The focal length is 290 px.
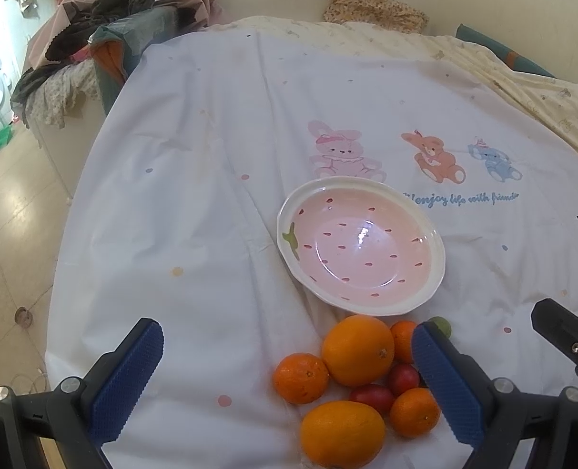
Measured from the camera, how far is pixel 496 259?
0.327m

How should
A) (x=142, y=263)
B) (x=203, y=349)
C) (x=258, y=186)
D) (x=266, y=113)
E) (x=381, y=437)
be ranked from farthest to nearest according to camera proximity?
(x=266, y=113) → (x=258, y=186) → (x=142, y=263) → (x=203, y=349) → (x=381, y=437)

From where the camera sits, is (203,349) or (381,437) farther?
(203,349)

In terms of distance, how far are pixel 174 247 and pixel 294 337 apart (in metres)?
0.148

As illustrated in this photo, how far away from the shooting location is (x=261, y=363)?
0.742 feet

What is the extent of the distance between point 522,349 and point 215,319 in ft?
1.119

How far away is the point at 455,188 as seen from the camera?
415 millimetres

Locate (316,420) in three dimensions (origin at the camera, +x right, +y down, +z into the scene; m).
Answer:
(0.020, 0.132, 0.178)

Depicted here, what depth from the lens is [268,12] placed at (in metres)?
1.221

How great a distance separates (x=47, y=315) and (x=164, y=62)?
825mm

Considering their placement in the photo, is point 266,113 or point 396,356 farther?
point 266,113

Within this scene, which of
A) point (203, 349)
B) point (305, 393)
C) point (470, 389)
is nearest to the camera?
point (470, 389)

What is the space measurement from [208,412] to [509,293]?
0.368 m

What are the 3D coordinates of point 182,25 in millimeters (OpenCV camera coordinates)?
(-336, -667, 714)

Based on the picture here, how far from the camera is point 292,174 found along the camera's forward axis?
39.9 centimetres

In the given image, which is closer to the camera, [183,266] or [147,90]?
[183,266]

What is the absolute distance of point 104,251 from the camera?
0.270 meters

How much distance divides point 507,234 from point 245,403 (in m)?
0.422

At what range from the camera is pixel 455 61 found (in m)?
0.854

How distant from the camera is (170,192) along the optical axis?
0.336 meters

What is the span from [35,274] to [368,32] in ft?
5.223

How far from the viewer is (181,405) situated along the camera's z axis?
188 mm

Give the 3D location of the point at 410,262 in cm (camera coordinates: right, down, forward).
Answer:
(14.4, 3.2, 32.7)
